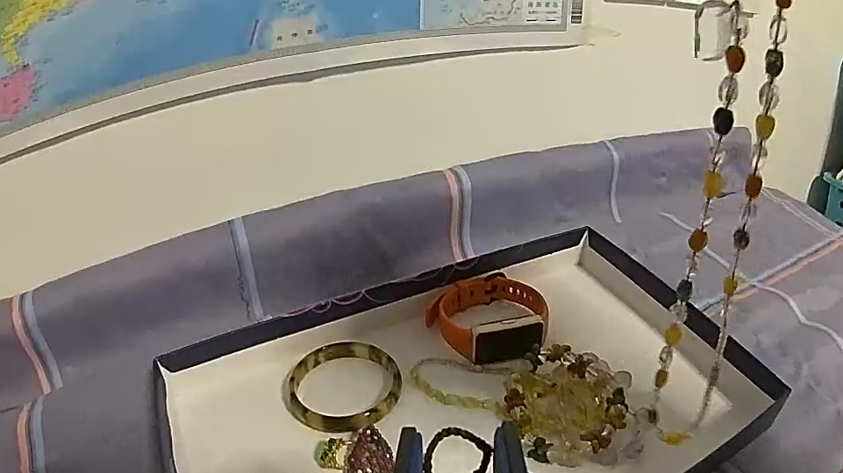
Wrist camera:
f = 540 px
Q: teleop here, will the orange watch fit between the pads at 20 centimetres open? Yes or no?
A: yes
